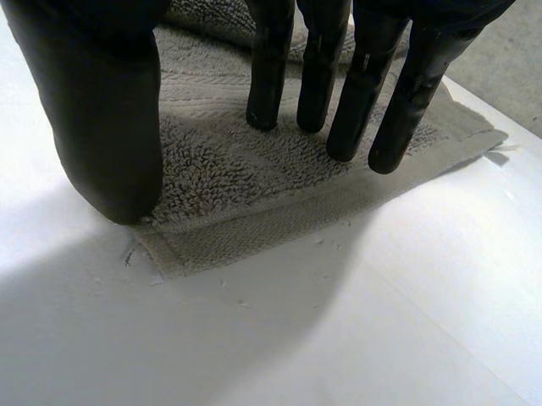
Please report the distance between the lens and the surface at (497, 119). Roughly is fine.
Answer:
About 504 millimeters.
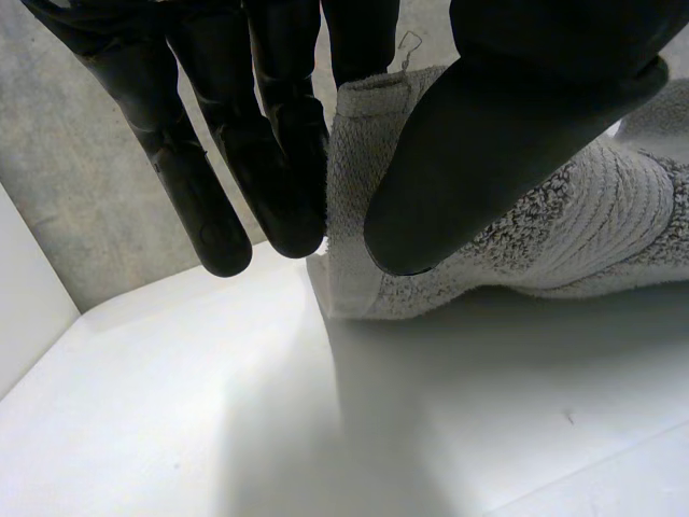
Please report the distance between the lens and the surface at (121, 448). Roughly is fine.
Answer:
About 278 millimeters.
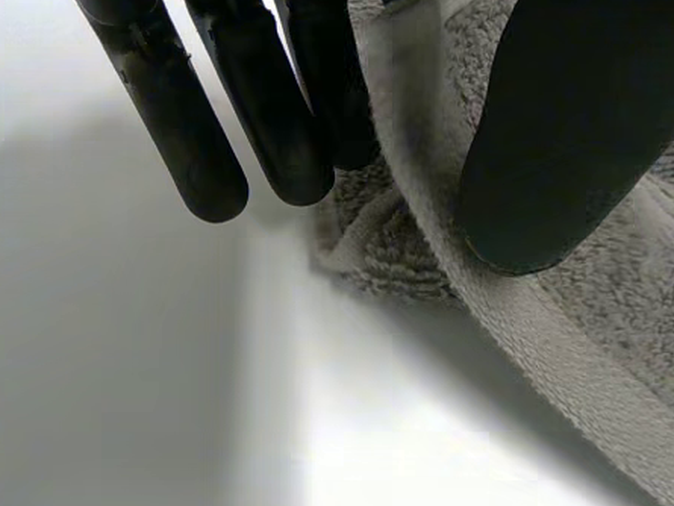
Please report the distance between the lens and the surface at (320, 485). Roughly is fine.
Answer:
About 204 millimeters.
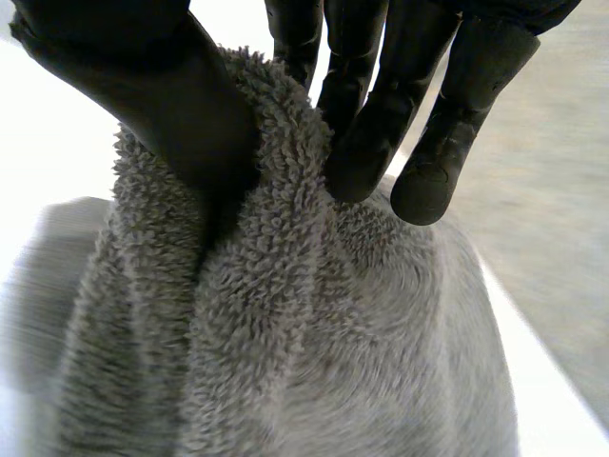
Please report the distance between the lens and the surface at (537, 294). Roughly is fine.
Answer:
About 582 millimeters.
